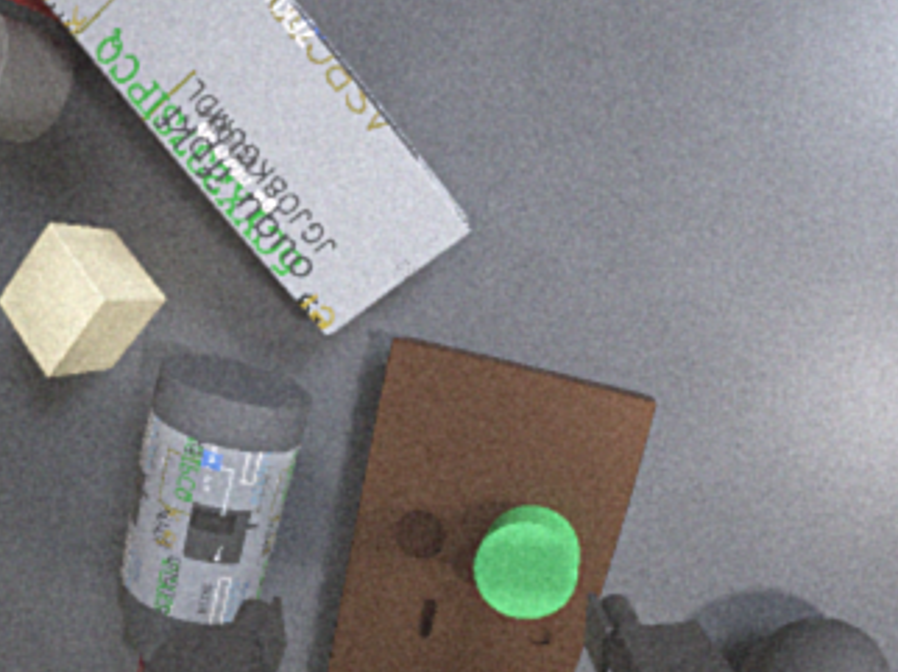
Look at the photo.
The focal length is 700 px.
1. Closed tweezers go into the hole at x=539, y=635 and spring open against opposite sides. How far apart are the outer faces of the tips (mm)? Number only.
8
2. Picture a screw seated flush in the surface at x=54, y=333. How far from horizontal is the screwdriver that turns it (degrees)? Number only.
89
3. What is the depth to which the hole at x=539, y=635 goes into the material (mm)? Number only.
3
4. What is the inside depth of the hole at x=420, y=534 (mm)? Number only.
8
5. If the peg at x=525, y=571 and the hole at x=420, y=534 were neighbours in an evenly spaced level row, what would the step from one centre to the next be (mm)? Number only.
37
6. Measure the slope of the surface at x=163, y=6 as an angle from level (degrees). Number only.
22
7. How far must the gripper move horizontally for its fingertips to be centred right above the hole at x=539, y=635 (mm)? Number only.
38
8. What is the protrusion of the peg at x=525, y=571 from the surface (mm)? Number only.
18
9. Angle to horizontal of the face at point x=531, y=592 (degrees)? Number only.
0
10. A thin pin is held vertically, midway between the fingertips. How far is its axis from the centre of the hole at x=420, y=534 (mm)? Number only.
18
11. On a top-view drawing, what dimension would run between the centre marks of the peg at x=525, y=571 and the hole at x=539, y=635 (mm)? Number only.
31
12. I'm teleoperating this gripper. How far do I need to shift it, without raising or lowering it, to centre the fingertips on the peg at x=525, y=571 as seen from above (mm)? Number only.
19
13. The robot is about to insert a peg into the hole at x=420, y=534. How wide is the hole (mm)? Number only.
17
